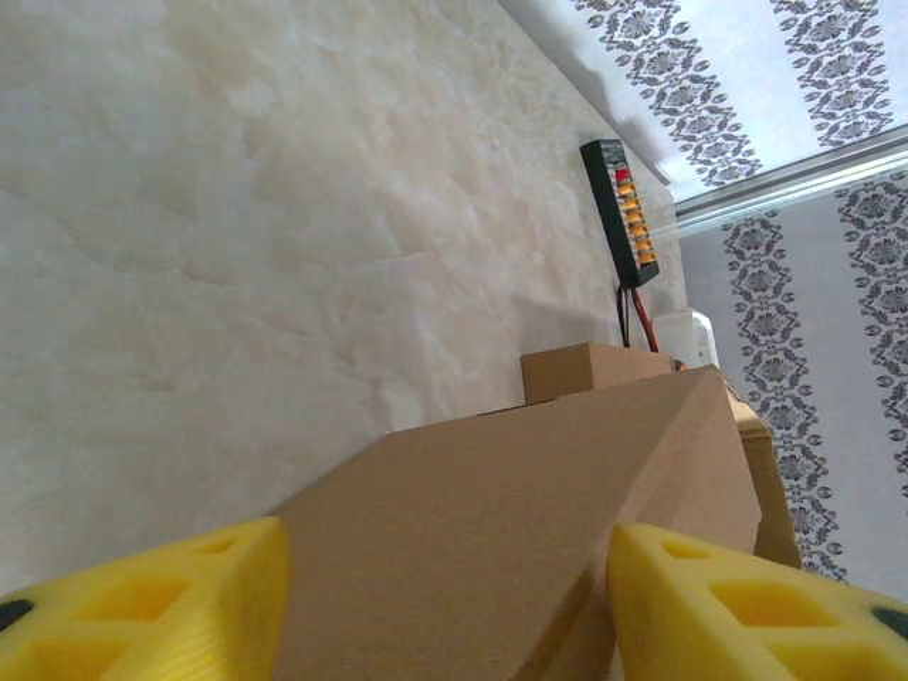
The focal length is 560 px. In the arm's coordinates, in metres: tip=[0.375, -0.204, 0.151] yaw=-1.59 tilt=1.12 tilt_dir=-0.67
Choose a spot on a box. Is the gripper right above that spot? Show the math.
Box: pixel (449, 549)
Spot straight below the gripper: (112, 543)
Error right in the image ~ 0.023 m
Error up in the image ~ -0.001 m
Image right, in the arm's axes = (cos(yaw), sin(yaw)) = (cos(-1.59), sin(-1.59)) = (-0.019, -1.000)
Image up, in the arm's axes = (-sin(yaw), cos(yaw)) = (1.000, -0.019)
Move = error right * image right + error up * image up = 0.023 * (-0.019, -1.000) + (-0.001) * (1.000, -0.019) = (-0.001, -0.023) m
New position = tip + move = (0.375, -0.204) + (-0.001, -0.023) = (0.374, -0.227) m
Length of the move = sqrt((-0.001)**2 + (-0.023)**2) = 0.023 m
Lined up (within 0.02 m)? 0.023 >= 0.02, so no
